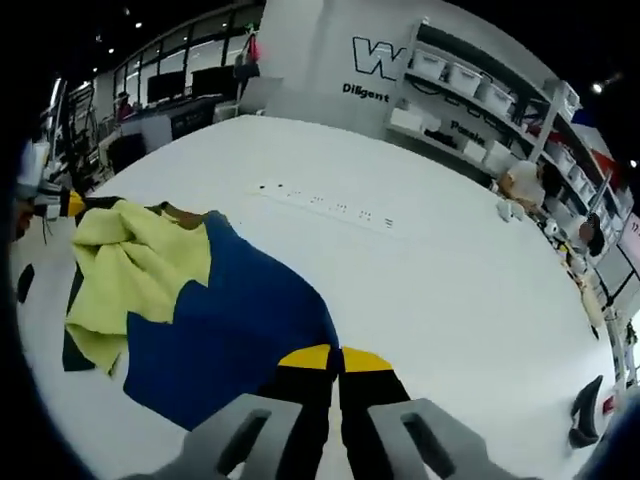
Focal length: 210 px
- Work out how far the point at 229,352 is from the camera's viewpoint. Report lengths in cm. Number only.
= 14.1
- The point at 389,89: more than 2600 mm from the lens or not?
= no
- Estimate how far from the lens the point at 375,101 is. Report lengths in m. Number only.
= 1.899
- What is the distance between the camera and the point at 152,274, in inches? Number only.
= 6.6
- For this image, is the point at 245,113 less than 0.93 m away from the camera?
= no
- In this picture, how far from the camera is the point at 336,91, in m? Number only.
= 1.898
